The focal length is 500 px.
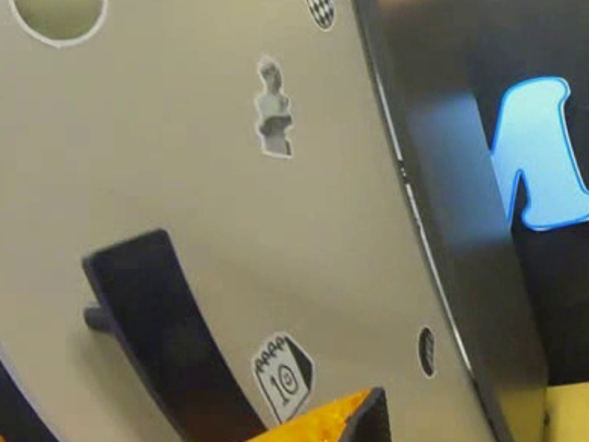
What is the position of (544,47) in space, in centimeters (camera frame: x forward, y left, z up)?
(68.7, -39.9, 33.8)

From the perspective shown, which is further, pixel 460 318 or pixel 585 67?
pixel 585 67

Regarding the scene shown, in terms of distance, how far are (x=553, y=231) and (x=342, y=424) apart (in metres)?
0.727

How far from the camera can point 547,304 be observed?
0.746m

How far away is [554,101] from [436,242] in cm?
49.3

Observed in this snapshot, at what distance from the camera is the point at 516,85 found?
0.715m

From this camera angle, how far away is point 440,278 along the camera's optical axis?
0.391 metres

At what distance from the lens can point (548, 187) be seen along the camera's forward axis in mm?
709

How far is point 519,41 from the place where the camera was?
0.703 metres

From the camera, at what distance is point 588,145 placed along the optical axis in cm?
67.7

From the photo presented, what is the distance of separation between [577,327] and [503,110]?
46.0 centimetres

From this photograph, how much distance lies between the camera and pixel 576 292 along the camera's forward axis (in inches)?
28.38

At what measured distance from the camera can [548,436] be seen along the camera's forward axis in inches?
24.87

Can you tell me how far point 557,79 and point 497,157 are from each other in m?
0.186

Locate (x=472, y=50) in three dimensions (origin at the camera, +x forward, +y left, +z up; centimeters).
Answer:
(73.7, -28.5, 33.1)

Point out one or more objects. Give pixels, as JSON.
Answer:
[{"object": "door", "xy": [199, 138]}]
